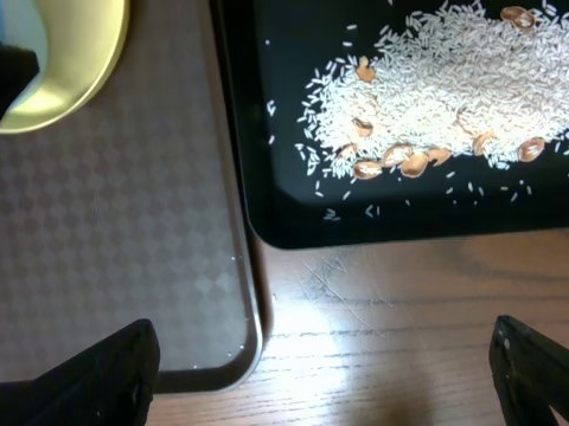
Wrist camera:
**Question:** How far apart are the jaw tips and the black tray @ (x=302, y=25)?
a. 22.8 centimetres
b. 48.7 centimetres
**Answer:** a.

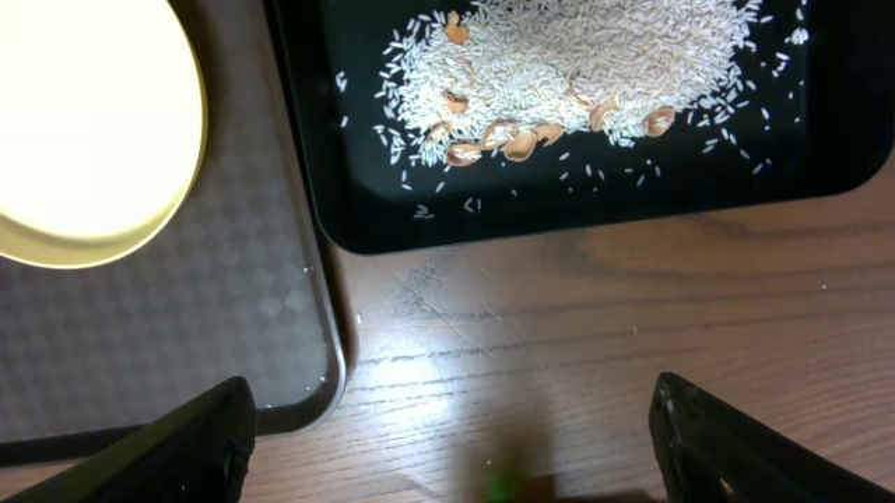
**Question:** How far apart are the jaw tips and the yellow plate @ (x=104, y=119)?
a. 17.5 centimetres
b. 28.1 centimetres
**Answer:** b.

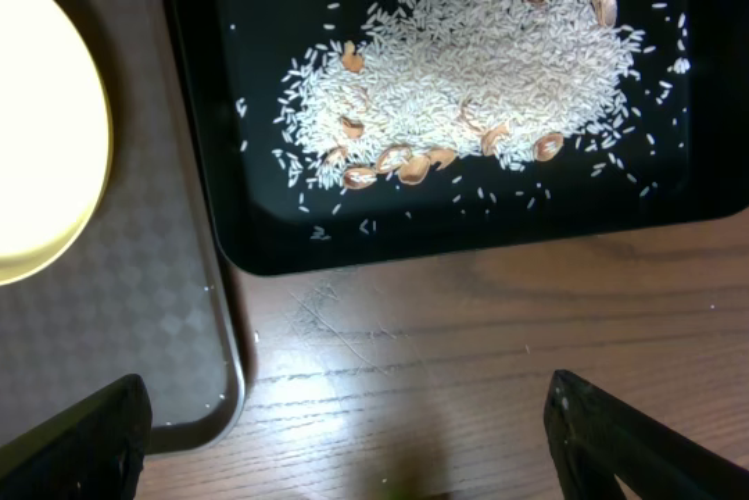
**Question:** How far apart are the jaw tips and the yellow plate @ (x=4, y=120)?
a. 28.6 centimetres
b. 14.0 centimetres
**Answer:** a.

